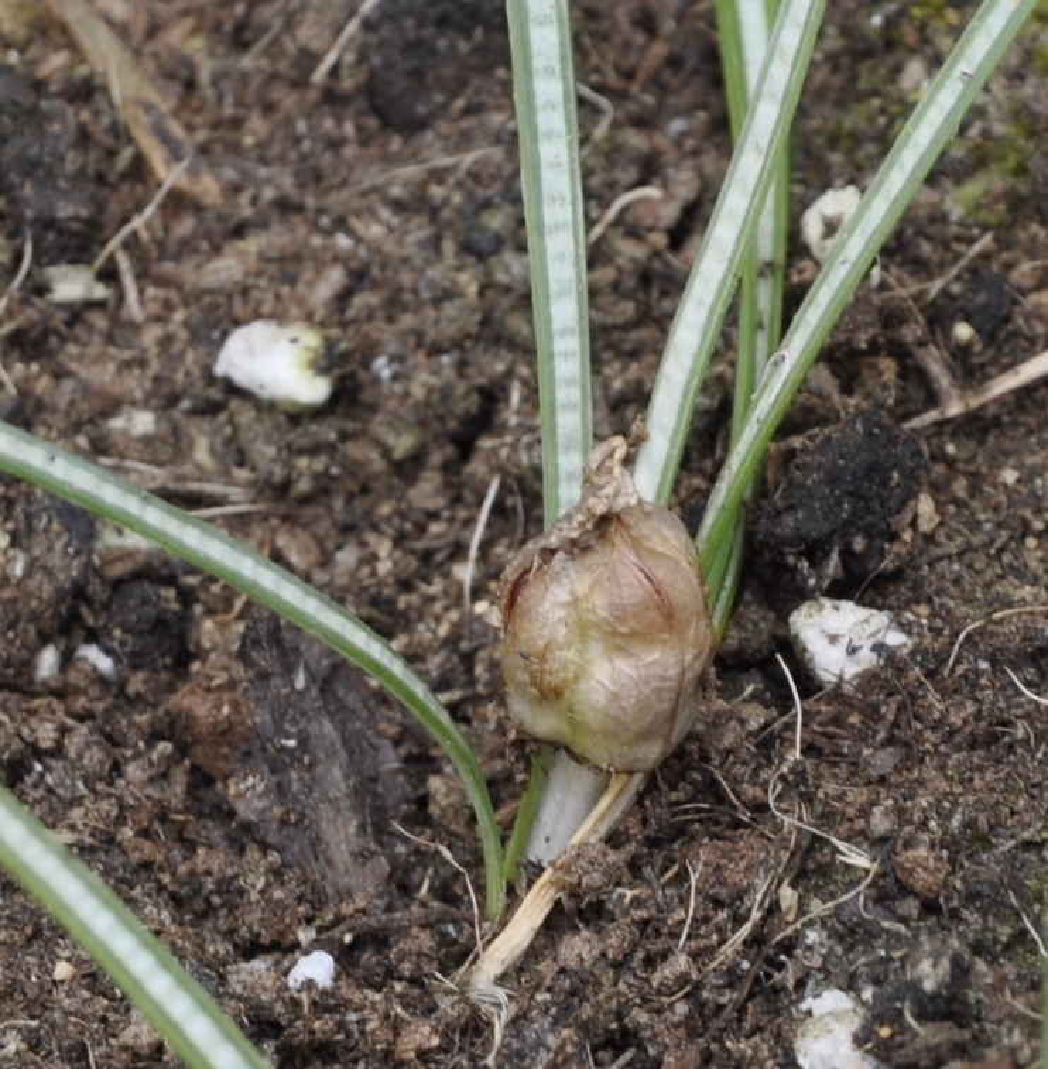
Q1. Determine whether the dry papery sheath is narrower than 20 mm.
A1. yes

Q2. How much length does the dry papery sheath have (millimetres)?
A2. 15 mm

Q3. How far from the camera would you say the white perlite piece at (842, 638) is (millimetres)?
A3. 98 mm

